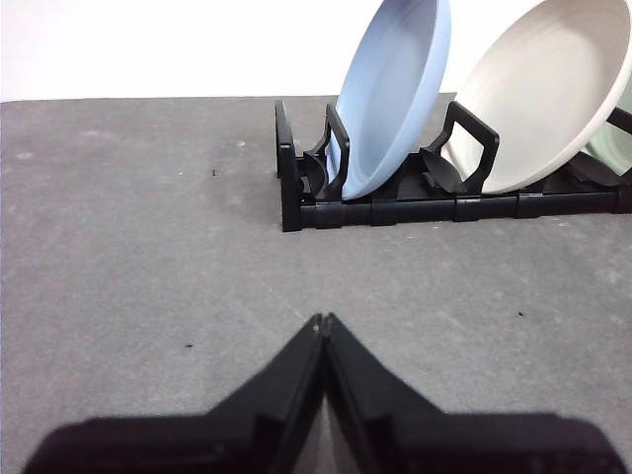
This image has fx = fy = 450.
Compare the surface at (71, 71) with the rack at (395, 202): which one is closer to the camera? The rack at (395, 202)
